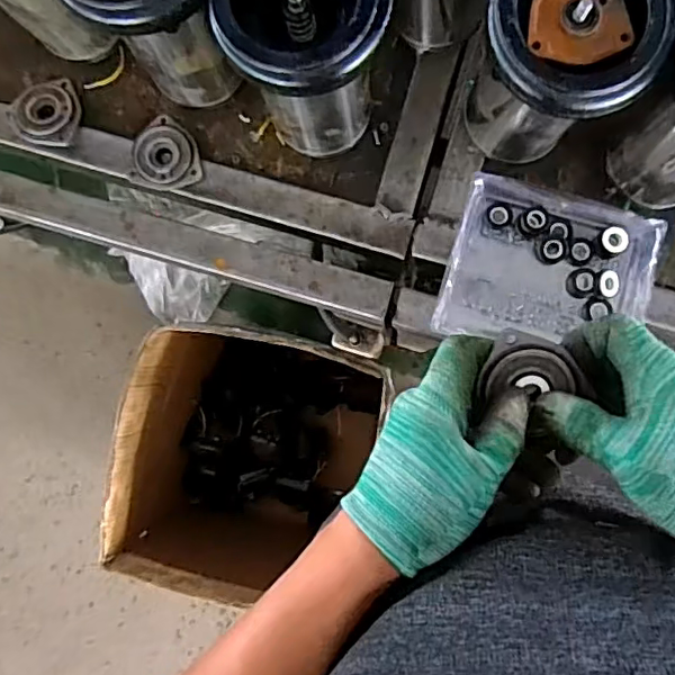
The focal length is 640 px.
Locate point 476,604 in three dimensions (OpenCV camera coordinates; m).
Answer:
(0.072, 0.136, 0.322)

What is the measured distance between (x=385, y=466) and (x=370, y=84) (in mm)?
389

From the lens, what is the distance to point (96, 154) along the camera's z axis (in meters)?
0.624

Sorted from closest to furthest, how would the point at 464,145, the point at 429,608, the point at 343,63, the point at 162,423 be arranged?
1. the point at 429,608
2. the point at 343,63
3. the point at 464,145
4. the point at 162,423

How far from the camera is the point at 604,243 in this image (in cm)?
54.9

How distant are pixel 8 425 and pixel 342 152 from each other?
116.3cm

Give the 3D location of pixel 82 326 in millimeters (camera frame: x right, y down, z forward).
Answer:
(-554, -24, 1426)

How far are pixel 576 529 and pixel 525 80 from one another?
0.278m

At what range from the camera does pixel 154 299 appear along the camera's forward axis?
1.404 meters

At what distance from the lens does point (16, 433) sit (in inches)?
56.51

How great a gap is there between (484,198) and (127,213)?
33.3 cm

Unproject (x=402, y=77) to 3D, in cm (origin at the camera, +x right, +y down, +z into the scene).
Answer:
(6.2, -24.6, 59.7)

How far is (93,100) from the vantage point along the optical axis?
0.615 m

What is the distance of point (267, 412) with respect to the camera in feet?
4.036

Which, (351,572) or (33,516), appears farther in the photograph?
(33,516)

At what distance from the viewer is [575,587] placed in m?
0.322

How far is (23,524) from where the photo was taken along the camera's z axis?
142.7 cm

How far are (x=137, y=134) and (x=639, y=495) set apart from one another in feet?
1.701

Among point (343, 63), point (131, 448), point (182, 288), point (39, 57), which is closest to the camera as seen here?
point (343, 63)

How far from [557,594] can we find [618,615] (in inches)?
1.20

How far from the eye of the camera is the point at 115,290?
1.422 meters

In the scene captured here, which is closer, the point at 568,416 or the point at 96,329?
the point at 568,416

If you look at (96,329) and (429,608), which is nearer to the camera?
(429,608)
